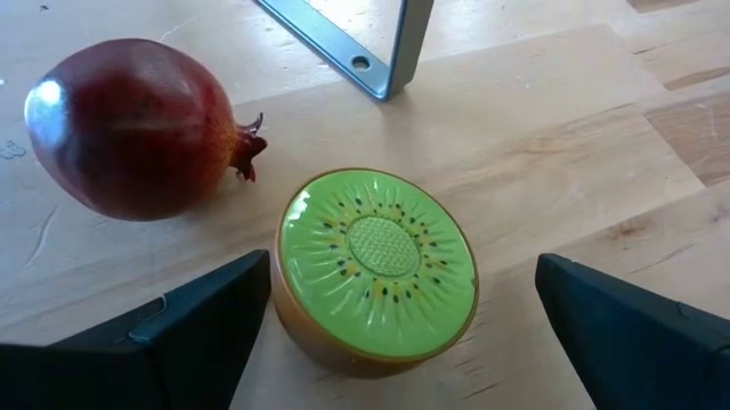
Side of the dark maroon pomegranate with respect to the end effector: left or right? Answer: Left.
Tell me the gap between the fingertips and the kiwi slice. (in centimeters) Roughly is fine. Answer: ~3 cm.
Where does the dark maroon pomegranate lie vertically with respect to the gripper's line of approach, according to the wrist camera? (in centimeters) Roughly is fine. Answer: Up 4 cm.
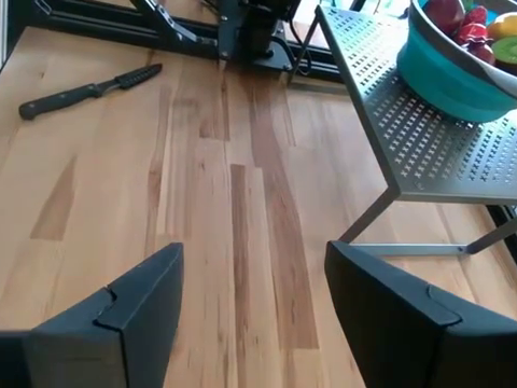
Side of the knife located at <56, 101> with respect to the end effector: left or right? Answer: Left.
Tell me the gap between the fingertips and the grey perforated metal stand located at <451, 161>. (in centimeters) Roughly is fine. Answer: ~34 cm.
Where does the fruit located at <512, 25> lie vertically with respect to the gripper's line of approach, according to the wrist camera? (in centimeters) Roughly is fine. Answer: Up 10 cm.
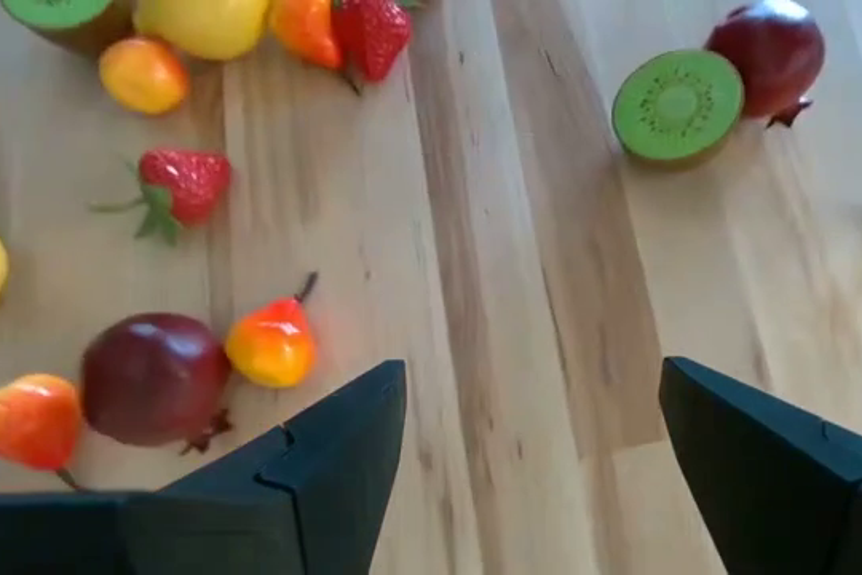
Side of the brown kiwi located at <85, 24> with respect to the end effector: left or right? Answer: Left.
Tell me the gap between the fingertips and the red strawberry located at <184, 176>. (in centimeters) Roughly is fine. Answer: ~17 cm.
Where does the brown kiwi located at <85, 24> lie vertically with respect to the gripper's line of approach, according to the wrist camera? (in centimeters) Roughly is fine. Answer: Up 8 cm.
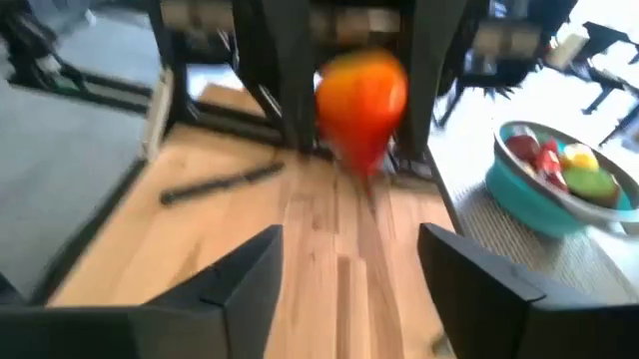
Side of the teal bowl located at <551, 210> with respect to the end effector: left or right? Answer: Right.
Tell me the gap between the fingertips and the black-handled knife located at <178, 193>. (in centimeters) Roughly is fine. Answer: ~43 cm.
